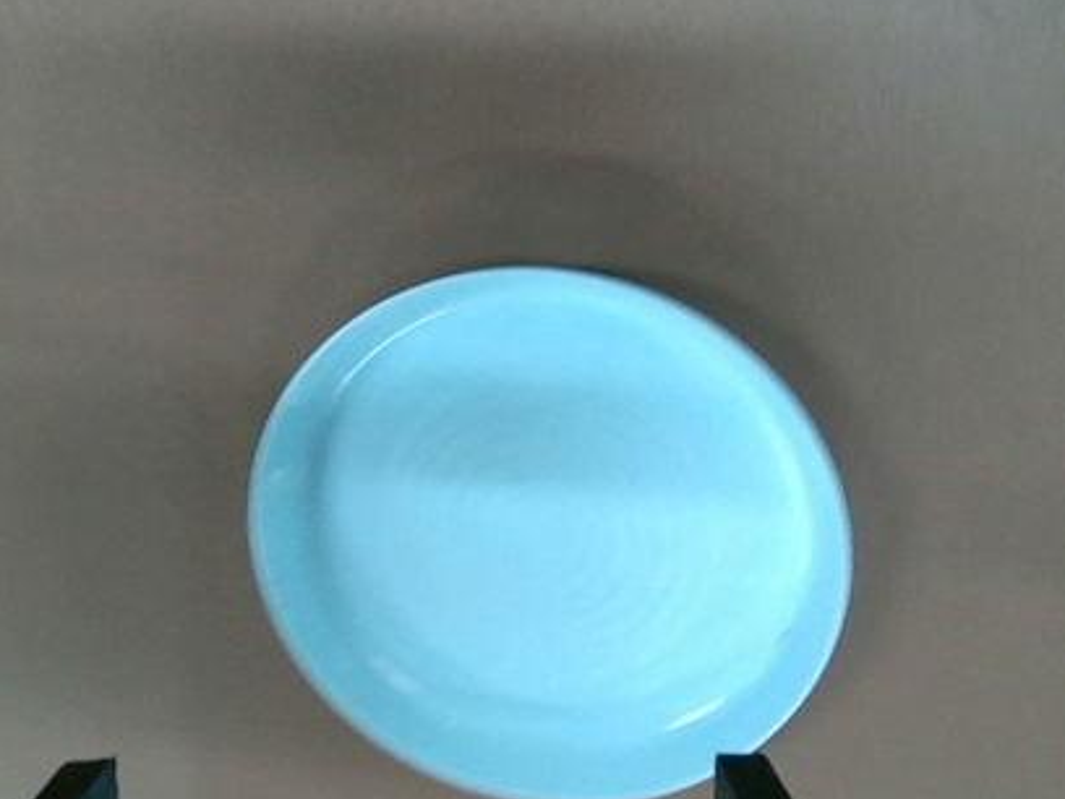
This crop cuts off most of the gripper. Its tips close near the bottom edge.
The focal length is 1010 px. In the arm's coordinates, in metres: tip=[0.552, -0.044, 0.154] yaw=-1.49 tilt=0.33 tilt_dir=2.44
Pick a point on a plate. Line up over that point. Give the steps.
Plate: pixel (549, 518)
Where the gripper would land: (564, 427)
Gap right in the picture ≈ -0.004 m
Gap up in the picture ≈ -0.031 m
Picture right, in the arm's axes = (cos(yaw), sin(yaw)) = (cos(-1.49), sin(-1.49)) = (0.081, -0.997)
Picture up, in the arm's axes = (-sin(yaw), cos(yaw)) = (0.997, 0.081)
Move = gap right × picture right + gap up × picture up = -0.004 × (0.081, -0.997) + (-0.031) × (0.997, 0.081) = (-0.031, 0.001) m
Goal = tip + move = (0.552, -0.044) + (-0.031, 0.001) = (0.521, -0.043) m
Length of the move = √((-0.031)² + 0.001²) = 0.031 m
Lined up before moving (within 0.02 m)? 0.031 ≥ 0.02, so no
